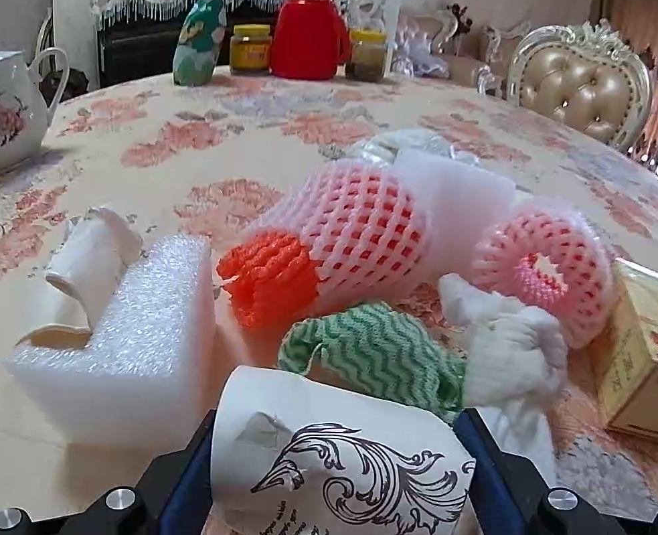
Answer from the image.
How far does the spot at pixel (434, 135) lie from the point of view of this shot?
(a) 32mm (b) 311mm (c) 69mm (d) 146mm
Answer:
(b) 311mm
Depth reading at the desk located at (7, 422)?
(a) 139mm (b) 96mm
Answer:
(a) 139mm
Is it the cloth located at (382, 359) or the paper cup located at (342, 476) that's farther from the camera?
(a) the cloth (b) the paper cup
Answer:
(a) the cloth
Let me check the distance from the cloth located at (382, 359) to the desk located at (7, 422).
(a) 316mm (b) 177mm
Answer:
(b) 177mm
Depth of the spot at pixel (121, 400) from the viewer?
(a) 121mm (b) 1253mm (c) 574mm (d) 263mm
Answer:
(a) 121mm
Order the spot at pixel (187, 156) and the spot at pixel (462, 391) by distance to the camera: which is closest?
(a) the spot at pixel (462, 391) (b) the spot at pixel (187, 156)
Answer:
(a) the spot at pixel (462, 391)
